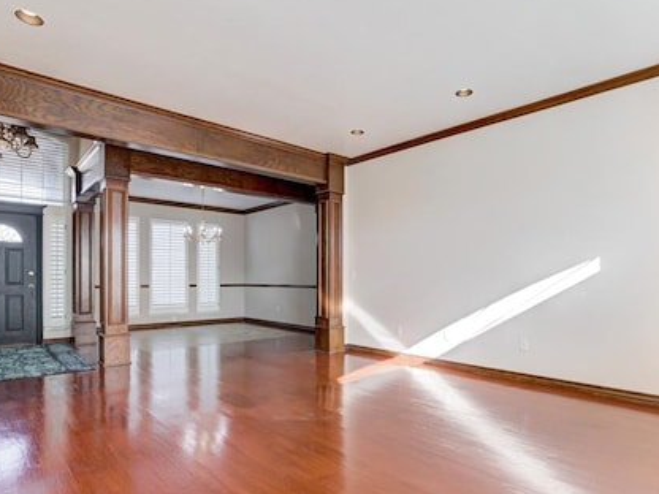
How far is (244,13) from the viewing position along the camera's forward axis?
2.88 metres

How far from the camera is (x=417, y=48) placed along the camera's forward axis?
3304mm

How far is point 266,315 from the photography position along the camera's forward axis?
9624mm

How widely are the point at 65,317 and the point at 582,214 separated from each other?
765 centimetres

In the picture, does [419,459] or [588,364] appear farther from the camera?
[588,364]

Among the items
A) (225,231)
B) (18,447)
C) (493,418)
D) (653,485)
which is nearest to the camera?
(653,485)

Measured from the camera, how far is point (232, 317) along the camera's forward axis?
10174 mm

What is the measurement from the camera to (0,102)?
3535 millimetres

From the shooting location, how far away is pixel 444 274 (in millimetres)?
5024

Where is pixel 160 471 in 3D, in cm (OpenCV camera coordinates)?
(-92, 123, 229)

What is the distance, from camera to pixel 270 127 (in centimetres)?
501

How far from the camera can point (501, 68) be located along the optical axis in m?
3.63

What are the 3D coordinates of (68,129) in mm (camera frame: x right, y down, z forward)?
(-2259, -1007, 3869)

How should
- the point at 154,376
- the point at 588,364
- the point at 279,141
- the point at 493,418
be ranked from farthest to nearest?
the point at 279,141 → the point at 154,376 → the point at 588,364 → the point at 493,418

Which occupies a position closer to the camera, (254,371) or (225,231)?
(254,371)

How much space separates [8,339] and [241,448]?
6066 mm

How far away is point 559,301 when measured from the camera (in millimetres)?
4019

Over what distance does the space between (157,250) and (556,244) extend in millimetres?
7686

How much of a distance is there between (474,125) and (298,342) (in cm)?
414

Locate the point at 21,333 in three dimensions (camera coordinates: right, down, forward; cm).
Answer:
(-486, 139, 681)

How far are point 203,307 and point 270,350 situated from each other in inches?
162

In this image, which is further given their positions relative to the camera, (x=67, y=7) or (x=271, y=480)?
(x=67, y=7)

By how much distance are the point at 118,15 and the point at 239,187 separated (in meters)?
3.74
